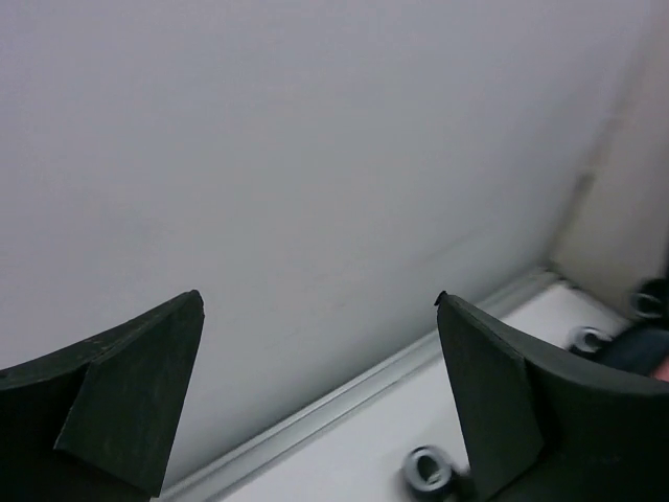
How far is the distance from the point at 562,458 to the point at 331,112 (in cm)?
35.7

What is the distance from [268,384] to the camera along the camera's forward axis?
21.49 inches

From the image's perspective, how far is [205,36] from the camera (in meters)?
0.29

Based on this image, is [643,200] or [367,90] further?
[643,200]

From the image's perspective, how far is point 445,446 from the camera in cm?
54.8

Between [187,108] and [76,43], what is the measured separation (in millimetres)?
77

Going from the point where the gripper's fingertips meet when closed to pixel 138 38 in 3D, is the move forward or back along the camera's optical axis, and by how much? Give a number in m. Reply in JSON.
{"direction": "forward", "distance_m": 0.120}

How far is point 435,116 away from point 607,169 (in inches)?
16.75

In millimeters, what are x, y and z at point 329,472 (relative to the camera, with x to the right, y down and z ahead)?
(-11, 287, 529)

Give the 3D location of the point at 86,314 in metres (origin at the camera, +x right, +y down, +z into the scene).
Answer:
(-0.219, 0.054, 0.352)

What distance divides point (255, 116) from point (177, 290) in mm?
179

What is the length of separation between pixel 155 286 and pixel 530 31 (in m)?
0.50

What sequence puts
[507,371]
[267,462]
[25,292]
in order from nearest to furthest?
1. [507,371]
2. [25,292]
3. [267,462]

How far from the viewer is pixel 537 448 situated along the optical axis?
0.248 feet

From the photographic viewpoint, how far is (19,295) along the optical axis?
31.4 cm

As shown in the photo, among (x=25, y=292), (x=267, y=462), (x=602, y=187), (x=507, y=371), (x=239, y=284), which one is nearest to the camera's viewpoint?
(x=507, y=371)

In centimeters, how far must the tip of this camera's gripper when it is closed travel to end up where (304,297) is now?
35.2

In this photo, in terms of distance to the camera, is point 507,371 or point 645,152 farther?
point 645,152

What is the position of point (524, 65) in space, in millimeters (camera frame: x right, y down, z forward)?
(228, -228, 498)

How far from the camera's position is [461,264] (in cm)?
66.6

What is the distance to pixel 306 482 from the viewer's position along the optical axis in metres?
0.52

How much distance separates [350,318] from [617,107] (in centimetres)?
56.0

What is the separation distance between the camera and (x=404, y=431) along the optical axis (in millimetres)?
567

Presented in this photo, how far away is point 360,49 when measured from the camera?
0.36 metres

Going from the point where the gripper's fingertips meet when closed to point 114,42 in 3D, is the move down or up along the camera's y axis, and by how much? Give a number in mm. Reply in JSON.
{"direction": "up", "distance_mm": 154}

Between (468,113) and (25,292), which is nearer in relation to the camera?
(25,292)

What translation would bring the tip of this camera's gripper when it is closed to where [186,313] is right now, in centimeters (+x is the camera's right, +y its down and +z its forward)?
(-4.3, 0.2, -1.6)
